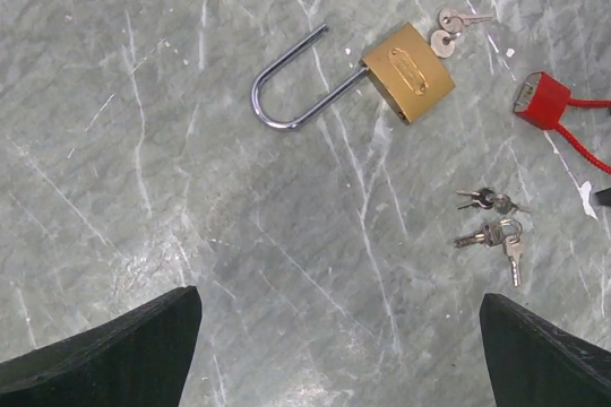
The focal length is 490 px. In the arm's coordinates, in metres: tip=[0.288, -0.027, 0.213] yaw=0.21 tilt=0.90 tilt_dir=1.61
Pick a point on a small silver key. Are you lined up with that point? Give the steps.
Small silver key: pixel (442, 43)
Where the gripper would land if it went straight down: (293, 266)
Offset right in the image ≈ 0.108 m
Offset up in the image ≈ 0.164 m
Image right, in the arm's axes = (cos(yaw), sin(yaw)) = (cos(0.21), sin(0.21)) = (0.978, 0.208)
Image up, in the arm's axes = (-sin(yaw), cos(yaw)) = (-0.208, 0.978)
Move = offset right * image right + offset up * image up = 0.108 * (0.978, 0.208) + 0.164 * (-0.208, 0.978) = (0.072, 0.183) m
Goal = tip + move = (0.288, -0.027) + (0.072, 0.183) = (0.360, 0.156) m
Length of the move = sqrt(0.072^2 + 0.183^2) = 0.197 m
Lined up (within 0.02 m)? 0.197 >= 0.02, so no
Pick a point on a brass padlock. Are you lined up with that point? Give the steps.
Brass padlock: pixel (402, 66)
Where the gripper would land if it went straight down: (293, 266)
Offset right in the image ≈ 0.073 m
Offset up in the image ≈ 0.141 m
Image right, in the arm's axes = (cos(yaw), sin(yaw)) = (cos(0.21), sin(0.21)) = (0.978, 0.208)
Image up, in the arm's axes = (-sin(yaw), cos(yaw)) = (-0.208, 0.978)
Move = offset right * image right + offset up * image up = 0.073 * (0.978, 0.208) + 0.141 * (-0.208, 0.978) = (0.042, 0.153) m
Goal = tip + move = (0.288, -0.027) + (0.042, 0.153) = (0.330, 0.126) m
Length of the move = sqrt(0.042^2 + 0.153^2) = 0.159 m
Lined up (within 0.02 m)? 0.159 >= 0.02, so no
